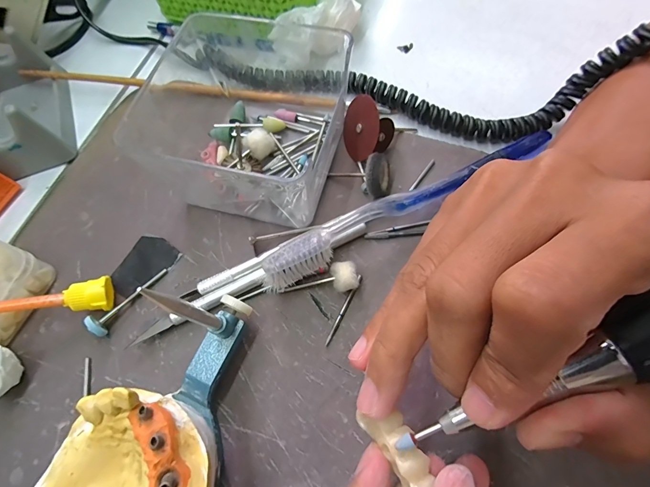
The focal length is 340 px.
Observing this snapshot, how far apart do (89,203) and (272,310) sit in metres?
0.144

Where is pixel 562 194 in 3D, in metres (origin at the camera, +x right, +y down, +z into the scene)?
(0.068, -0.014, 0.097)

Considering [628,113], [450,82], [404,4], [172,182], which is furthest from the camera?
[404,4]

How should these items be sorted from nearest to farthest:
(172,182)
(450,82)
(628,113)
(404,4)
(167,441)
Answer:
(167,441), (628,113), (172,182), (450,82), (404,4)

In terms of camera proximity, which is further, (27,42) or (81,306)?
(27,42)

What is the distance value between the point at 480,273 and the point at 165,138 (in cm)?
22.0

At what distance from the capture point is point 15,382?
0.559 ft

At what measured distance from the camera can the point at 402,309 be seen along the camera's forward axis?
11.3cm

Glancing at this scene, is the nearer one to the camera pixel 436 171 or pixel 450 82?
pixel 436 171

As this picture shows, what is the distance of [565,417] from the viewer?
92 millimetres

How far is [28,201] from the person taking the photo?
0.738 ft

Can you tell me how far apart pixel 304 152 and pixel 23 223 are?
18.5 centimetres

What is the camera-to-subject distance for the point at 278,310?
0.603 feet

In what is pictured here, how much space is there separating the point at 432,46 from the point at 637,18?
15.3 cm

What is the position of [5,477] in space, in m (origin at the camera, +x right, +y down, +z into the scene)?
(-0.151, 0.111, 0.160)

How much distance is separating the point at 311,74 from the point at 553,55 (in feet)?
0.580

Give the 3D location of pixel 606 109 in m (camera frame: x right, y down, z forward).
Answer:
(0.146, -0.070, 0.176)

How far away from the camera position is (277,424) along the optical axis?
6.37 inches

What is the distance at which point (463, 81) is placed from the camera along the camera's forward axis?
24.2 cm

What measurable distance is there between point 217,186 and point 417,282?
148mm

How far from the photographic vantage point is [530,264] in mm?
81

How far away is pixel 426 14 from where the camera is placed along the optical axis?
272 millimetres
